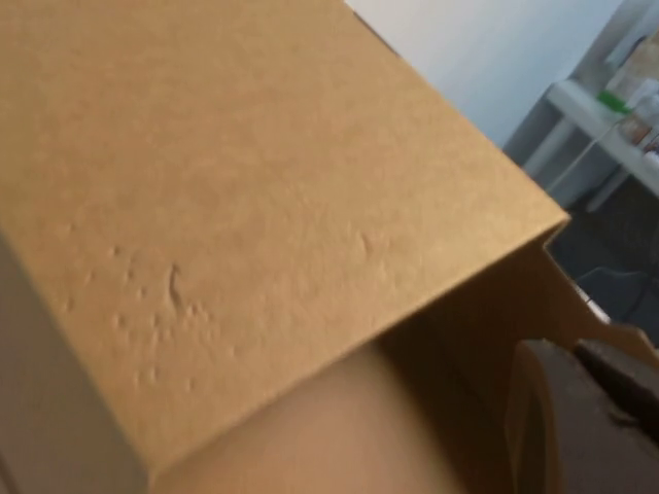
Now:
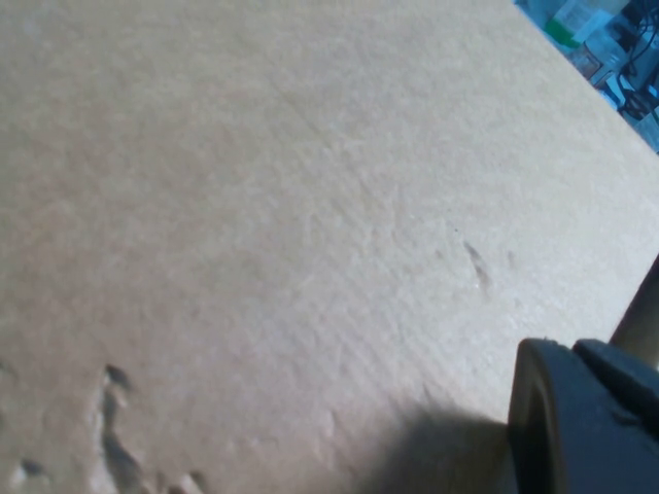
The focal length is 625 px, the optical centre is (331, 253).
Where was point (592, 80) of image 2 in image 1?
[642, 143]
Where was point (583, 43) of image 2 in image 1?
[633, 110]
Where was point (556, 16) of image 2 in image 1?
[607, 87]
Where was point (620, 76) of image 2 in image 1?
out of view
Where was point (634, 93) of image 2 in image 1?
out of view
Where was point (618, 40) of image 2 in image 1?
out of view
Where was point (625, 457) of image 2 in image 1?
on the gripper
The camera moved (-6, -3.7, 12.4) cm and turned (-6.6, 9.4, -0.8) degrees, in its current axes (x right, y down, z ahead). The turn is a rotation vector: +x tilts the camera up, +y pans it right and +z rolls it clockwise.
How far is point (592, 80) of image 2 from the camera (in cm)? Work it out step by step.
Same point in image 1: (642, 143)
Lens distortion: small
Corrected for the turn = (642, 143) rotated by (6.6, -9.4, 0.8) degrees = (531, 80)
Disparity in x = 531 - 592 = -61 px
Pixels from centre = 531 - 331 = 200 px
Depth = (focal length × move right - pixels from centre × move ahead) / disparity = (625 × (-6) - 200 × 12.4) / (-61) = (-3750 - 2480) / (-61) = -6230 / (-61) = 102.1 cm
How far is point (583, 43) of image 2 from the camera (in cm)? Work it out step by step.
Same point in image 1: (633, 110)
Lens distortion: small
Corrected for the turn = (633, 110) rotated by (6.6, -9.4, 0.8) degrees = (524, 47)
Disparity in x = 524 - 583 = -59 px
Pixels from centre = 524 - 331 = 193 px
Depth = (focal length × move right - pixels from centre × move ahead) / disparity = (625 × (-6) - 193 × 12.4) / (-59) = (-3750 - 2393.2) / (-59) = -6143.2 / (-59) = 104.1 cm
